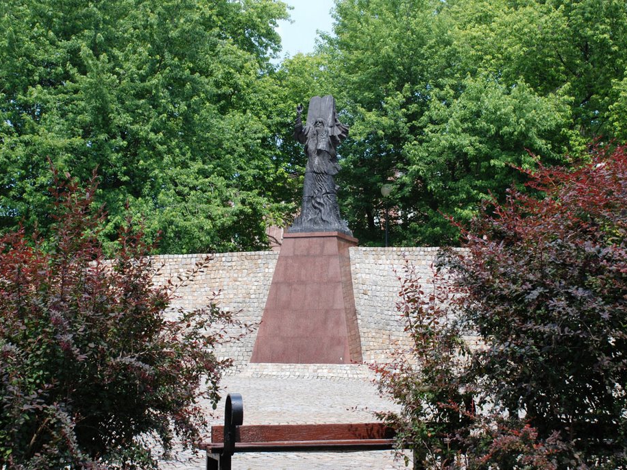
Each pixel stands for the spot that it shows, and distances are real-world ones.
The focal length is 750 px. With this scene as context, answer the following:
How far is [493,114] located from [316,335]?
11271 mm

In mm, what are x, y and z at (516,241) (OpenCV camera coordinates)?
(1127, 36, 4140)

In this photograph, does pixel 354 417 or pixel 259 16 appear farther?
pixel 259 16

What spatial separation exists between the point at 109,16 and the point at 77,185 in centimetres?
1941

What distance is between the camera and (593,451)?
353 cm

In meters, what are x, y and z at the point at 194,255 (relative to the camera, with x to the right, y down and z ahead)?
(-3.18, 0.54, 20.04)

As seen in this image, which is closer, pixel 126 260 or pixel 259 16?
pixel 126 260

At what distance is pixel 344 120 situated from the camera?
87.2ft

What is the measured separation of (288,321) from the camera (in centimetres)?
1499

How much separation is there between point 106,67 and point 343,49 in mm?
11397

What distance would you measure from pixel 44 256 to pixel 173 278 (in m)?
15.5

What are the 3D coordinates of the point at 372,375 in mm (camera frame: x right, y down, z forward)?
(1119, 2661, 14160)

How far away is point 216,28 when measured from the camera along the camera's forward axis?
26.8m

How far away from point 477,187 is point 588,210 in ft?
66.0

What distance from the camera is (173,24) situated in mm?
22330

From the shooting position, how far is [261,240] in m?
27.9

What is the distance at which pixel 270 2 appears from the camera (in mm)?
29398

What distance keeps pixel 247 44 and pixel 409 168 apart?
933 centimetres

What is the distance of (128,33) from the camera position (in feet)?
71.1

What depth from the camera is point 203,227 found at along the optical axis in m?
21.2

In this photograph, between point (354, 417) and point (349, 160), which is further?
point (349, 160)

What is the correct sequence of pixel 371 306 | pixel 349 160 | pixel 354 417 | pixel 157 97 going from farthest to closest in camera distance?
pixel 349 160 > pixel 157 97 > pixel 371 306 > pixel 354 417

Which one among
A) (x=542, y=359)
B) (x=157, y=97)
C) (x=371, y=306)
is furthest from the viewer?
(x=157, y=97)
